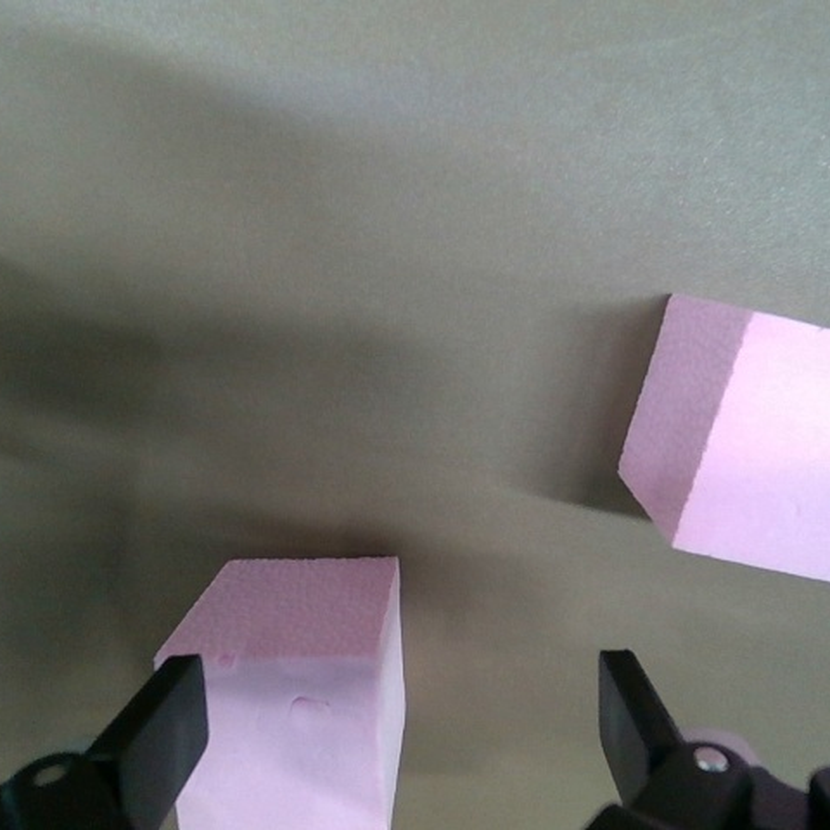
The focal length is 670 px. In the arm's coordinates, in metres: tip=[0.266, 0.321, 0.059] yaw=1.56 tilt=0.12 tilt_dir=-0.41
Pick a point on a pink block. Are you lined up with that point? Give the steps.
Pink block: pixel (796, 448)
Going straight down, the gripper lands at: (423, 555)
Offset right in the picture: about 0.090 m
Offset up in the picture: about 0.054 m
Picture right, in the arm's axes = (cos(yaw), sin(yaw)) = (cos(1.56), sin(1.56)) = (0.011, 1.000)
Picture up, in the arm's axes = (-sin(yaw), cos(yaw)) = (-1.000, 0.011)
Move = offset right * picture right + offset up * picture up = 0.090 * (0.011, 1.000) + 0.054 * (-1.000, 0.011) = (-0.053, 0.091) m
New position = tip + move = (0.266, 0.321) + (-0.053, 0.091) = (0.213, 0.412) m
Distance to move = sqrt((-0.053)^2 + 0.091^2) = 0.105 m
Lined up (within 0.02 m)? 0.105 >= 0.02, so no
